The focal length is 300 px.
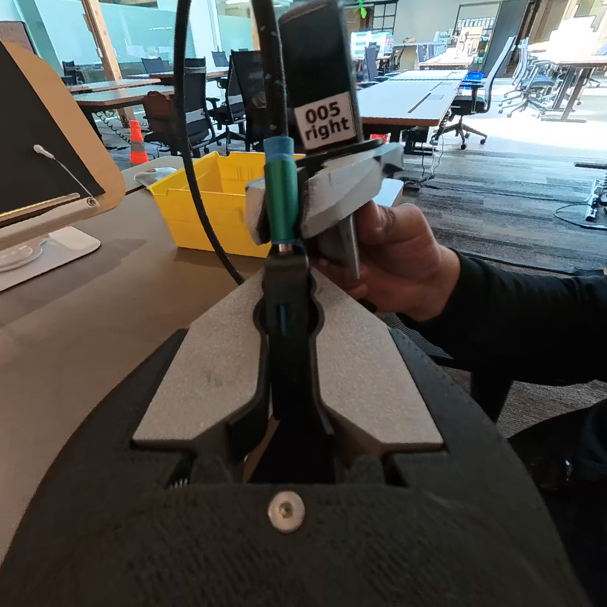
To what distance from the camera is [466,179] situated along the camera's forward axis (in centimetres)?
294.3

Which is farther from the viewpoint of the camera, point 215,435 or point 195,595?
point 215,435

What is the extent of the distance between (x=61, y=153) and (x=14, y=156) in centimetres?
5.4

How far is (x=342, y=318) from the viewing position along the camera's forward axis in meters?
0.100

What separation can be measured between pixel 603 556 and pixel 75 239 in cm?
71.1

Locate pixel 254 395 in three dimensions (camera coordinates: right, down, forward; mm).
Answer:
(-12, 22, 74)

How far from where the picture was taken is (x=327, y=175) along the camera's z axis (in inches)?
4.65

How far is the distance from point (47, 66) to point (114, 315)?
0.381 m

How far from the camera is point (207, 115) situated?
286.5 cm

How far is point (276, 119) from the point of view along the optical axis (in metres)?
0.095

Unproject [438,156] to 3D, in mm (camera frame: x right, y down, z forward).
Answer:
(1536, -1686, 3541)

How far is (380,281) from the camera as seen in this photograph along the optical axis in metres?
0.225

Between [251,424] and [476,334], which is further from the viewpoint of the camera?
[476,334]

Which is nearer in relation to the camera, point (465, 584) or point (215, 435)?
point (465, 584)

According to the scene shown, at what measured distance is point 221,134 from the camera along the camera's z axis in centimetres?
393.6

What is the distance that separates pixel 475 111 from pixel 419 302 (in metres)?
4.476

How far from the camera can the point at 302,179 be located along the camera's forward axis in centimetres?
16.6
